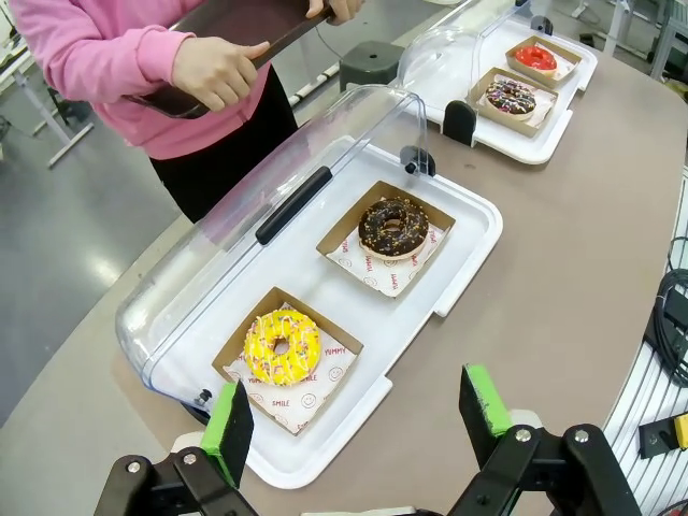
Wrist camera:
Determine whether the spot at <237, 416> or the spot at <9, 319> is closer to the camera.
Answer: In this photo, of the spot at <237, 416> and the spot at <9, 319>, the one closer to the camera is the spot at <237, 416>.
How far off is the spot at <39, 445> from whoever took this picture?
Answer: In this image, the depth of the spot at <39, 445> is roughly 1.34m.
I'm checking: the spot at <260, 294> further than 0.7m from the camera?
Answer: nope
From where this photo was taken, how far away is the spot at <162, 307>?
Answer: The image puts the spot at <162, 307> at a depth of 0.33m.
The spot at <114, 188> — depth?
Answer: The estimated depth of the spot at <114, 188> from the camera is 2.07m.
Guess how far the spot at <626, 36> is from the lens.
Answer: From the viewpoint of this photo, the spot at <626, 36> is 2.03m away.
